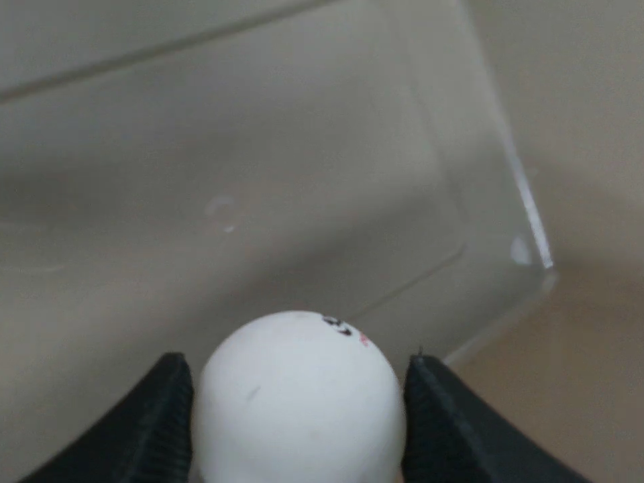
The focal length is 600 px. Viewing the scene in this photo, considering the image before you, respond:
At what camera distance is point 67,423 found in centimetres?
15.0

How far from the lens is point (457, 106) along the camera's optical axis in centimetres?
22.9

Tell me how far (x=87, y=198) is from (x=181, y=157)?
0.093 ft

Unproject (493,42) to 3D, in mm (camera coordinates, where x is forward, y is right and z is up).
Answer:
(230, 63, 74)

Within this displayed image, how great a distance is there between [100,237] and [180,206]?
2.4 centimetres

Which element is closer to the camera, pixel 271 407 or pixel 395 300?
pixel 271 407

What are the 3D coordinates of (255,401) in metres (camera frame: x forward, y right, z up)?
(0.100, -0.011, -0.027)

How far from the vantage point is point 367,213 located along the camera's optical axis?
0.662 ft

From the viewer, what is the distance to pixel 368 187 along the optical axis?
7.97 inches

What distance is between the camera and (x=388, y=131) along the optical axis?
208 millimetres

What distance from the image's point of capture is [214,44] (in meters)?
0.17

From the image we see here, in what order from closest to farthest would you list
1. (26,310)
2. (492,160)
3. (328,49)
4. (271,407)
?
1. (271,407)
2. (26,310)
3. (328,49)
4. (492,160)

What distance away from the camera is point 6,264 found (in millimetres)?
144

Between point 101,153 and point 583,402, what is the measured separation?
156 millimetres

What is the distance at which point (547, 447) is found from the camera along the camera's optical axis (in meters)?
0.17

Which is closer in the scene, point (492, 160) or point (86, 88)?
point (86, 88)

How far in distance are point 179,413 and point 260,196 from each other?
90 millimetres

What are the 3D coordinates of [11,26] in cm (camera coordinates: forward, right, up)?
(14.5, -7.6, 5.3)

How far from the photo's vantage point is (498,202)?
235 mm

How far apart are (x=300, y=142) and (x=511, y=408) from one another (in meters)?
0.10

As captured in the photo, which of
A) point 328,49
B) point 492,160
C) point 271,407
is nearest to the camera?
point 271,407

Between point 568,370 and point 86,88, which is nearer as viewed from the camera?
point 86,88
